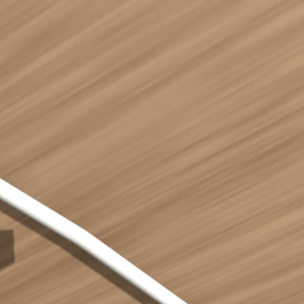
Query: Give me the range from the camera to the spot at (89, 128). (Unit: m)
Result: Close to 0.178 meters.
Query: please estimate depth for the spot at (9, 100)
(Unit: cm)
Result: I'd say 17.1 centimeters.
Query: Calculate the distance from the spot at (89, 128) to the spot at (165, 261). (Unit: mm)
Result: The distance is about 50 millimeters.
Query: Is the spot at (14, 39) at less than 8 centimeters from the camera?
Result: Nope
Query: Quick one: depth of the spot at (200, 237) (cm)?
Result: I'd estimate 20.1 centimeters.
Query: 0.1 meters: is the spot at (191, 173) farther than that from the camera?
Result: Yep
